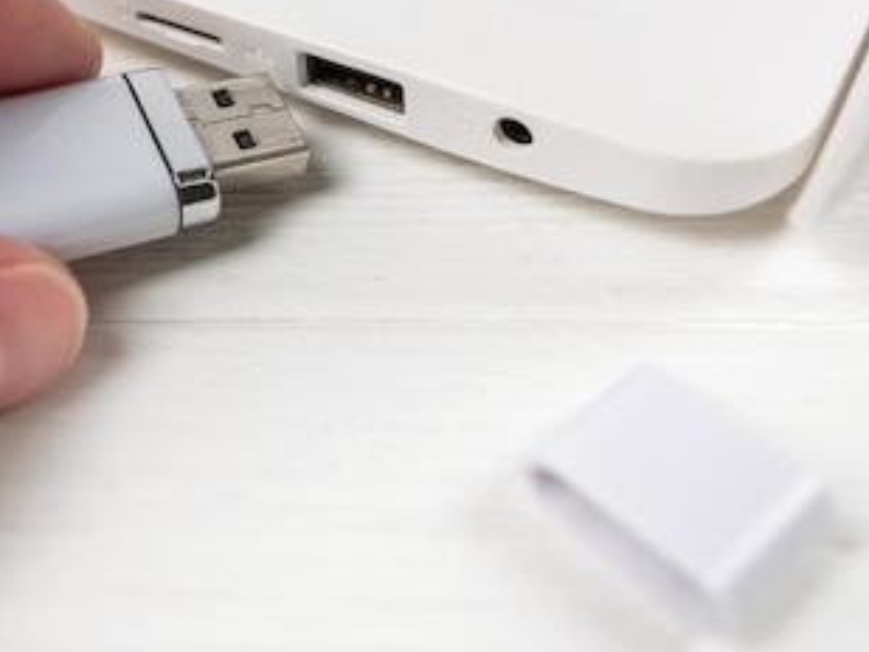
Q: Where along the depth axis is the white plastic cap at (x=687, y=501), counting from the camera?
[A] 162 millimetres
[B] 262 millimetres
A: A
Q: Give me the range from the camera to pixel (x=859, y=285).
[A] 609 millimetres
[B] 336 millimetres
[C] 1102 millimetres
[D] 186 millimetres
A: D
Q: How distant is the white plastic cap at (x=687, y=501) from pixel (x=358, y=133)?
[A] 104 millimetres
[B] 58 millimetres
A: B
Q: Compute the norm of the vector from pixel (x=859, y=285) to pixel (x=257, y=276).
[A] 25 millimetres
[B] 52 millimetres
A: B
